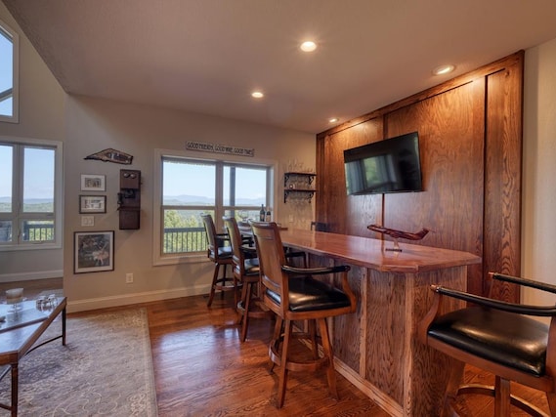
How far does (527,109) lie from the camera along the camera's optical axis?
227 cm

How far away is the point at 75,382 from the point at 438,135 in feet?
12.7

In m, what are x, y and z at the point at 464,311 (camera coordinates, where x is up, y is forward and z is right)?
(-0.56, 1.44, 1.02)

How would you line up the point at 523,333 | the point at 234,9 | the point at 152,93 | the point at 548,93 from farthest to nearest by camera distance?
the point at 152,93
the point at 548,93
the point at 234,9
the point at 523,333

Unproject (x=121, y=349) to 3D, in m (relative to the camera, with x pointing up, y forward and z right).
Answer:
(-1.21, 2.33, -1.35)

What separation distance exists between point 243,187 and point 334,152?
1.61m

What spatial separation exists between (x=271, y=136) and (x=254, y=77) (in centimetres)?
162

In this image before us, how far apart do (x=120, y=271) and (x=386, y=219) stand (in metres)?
3.50

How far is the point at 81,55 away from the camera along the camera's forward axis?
7.95 ft

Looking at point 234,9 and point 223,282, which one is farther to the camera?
point 223,282

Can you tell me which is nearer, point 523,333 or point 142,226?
point 523,333

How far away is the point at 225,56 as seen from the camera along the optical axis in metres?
2.39

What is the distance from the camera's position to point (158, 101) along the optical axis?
3424 mm

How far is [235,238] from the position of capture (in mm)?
2549

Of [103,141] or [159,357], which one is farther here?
[103,141]

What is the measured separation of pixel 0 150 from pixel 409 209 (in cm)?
641

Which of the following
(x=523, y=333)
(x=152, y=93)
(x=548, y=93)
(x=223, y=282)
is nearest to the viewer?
(x=523, y=333)

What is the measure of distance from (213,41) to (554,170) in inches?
116

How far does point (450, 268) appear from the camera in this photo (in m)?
1.60

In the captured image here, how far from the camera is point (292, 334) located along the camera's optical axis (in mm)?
1922

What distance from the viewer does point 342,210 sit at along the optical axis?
426 centimetres

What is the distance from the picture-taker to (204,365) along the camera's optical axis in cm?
209

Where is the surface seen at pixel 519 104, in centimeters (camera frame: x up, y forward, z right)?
(90, 228, 209)
